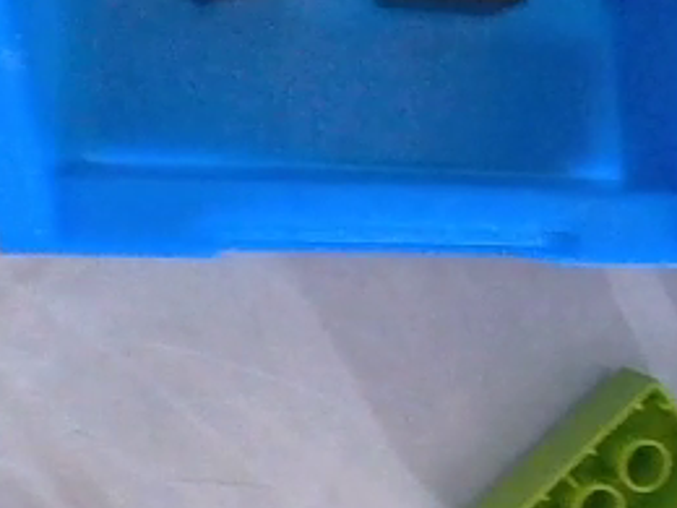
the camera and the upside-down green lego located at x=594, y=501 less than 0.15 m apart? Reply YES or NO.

NO

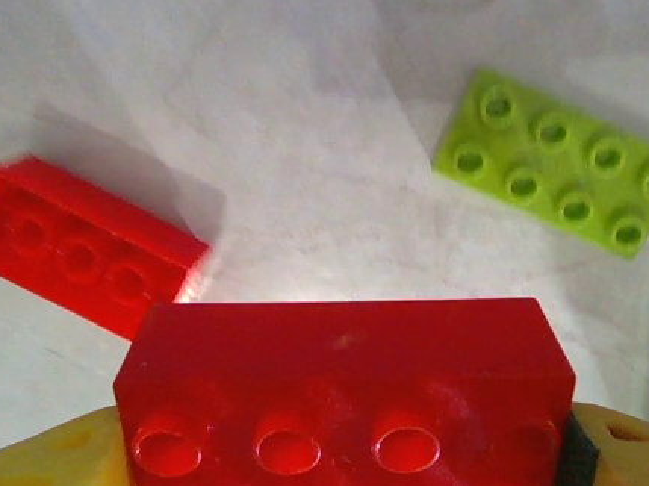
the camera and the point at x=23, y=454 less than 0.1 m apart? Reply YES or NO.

YES

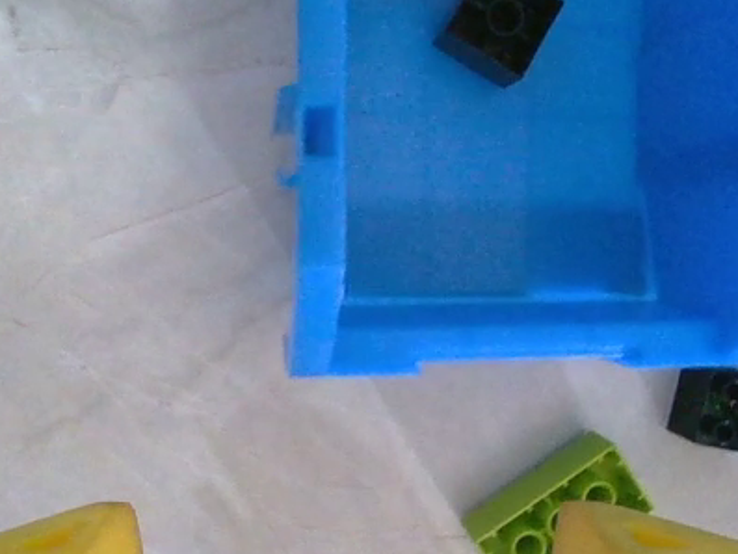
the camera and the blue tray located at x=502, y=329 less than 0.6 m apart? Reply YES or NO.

YES

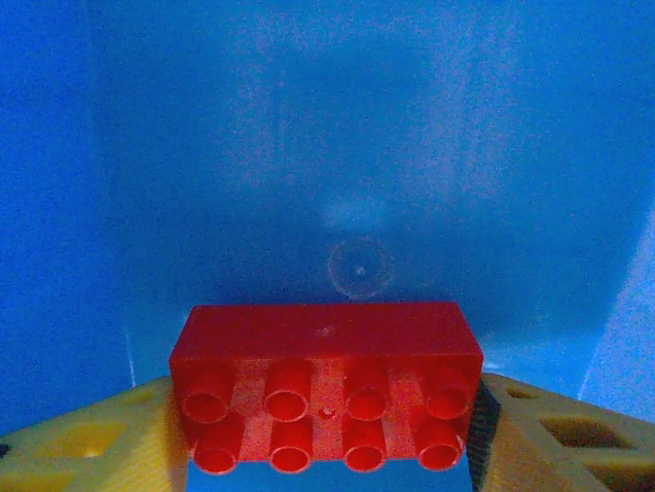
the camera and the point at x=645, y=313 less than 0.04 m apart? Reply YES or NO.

NO

